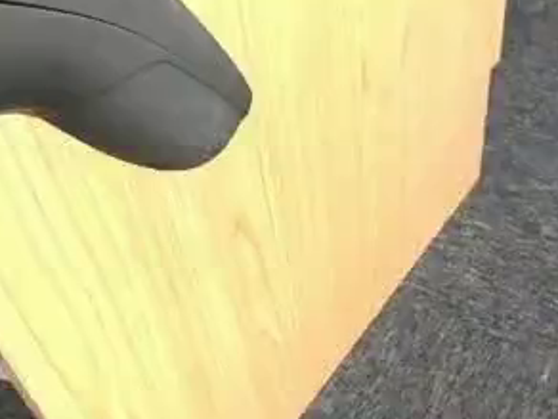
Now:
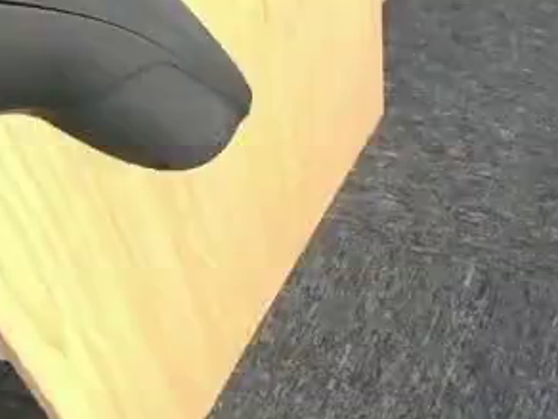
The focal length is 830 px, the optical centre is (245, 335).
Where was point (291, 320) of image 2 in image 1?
[352, 392]
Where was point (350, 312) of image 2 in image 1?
[415, 392]
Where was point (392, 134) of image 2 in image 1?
[484, 203]
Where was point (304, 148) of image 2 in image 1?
[389, 217]
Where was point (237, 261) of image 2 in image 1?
[303, 331]
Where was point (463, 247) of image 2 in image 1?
[544, 338]
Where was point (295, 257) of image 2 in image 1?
[365, 325]
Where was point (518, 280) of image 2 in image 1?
out of view
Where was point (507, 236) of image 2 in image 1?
out of view
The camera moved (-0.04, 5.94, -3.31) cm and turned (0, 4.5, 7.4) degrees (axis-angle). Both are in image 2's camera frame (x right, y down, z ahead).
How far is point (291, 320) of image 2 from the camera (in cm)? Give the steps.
In image 1: (352, 392)
Lens distortion: small
Corrected for the turn = (352, 392) rotated by (0, -4.5, -7.4) degrees = (293, 382)
Shift in y = 382 - 320 = 62 px
Pixels from centre = 382 - 335 = 47 px
Depth = (focal length * move down - pixels from centre * move ahead) / shift = (830 * 5.94 - 47 * (-3.31)) / 62 = (4930.2 - (-155.57)) / 62 = 5085.77 / 62 = 82.0 cm
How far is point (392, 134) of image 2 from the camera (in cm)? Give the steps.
In image 1: (484, 203)
Lens distortion: small
Corrected for the turn = (484, 203) rotated by (0, -4.5, -7.4) degrees = (397, 180)
Shift in y = 180 - 134 = 46 px
Pixels from centre = 180 - 335 = -155 px
Depth = (focal length * move down - pixels from centre * move ahead) / shift = (830 * 5.94 - (-155) * (-3.31)) / 46 = (4930.2 - 513.05) / 46 = 4417.15 / 46 = 96.0 cm
